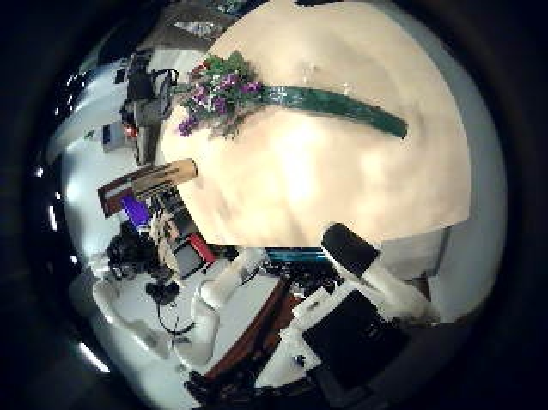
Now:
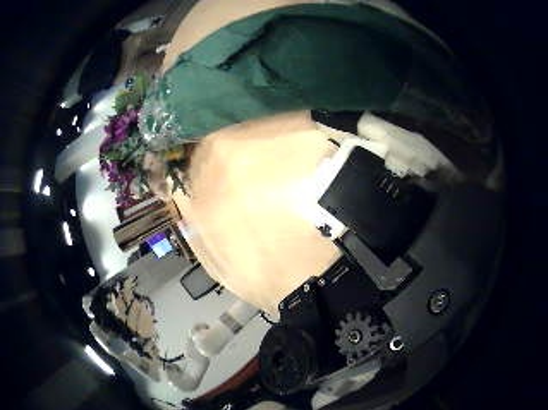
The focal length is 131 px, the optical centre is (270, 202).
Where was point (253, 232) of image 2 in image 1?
[292, 155]
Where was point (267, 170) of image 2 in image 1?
[308, 122]
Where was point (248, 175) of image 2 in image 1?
[297, 124]
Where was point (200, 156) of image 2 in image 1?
[260, 114]
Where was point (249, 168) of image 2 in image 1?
[299, 121]
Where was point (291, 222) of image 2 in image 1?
[316, 144]
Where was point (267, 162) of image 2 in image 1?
[309, 118]
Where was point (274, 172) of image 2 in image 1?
[312, 122]
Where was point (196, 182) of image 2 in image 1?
[247, 131]
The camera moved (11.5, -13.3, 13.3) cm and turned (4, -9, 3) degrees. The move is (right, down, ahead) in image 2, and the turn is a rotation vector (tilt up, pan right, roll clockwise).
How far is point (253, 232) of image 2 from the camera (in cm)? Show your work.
Match in image 1: (292, 155)
Lens distortion: small
Corrected for the turn = (292, 155) rotated by (-4, 9, -3) degrees = (311, 162)
Disparity in y = 162 − 232 = -70 px
Pixels from centre = 162 − 202 = -40 px
Depth = (focal length × move down − pixels from centre × move ahead) / disparity = (131 × (-13.3) − (-40) × 13.3) / (-70) = (-1742.3 − (-532)) / (-70) = -1210.3 / (-70) = 17.3 cm
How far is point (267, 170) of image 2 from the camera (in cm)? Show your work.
Match in image 1: (308, 122)
Lens distortion: too large to triangulate
Estimated depth ≈ 11.0 cm
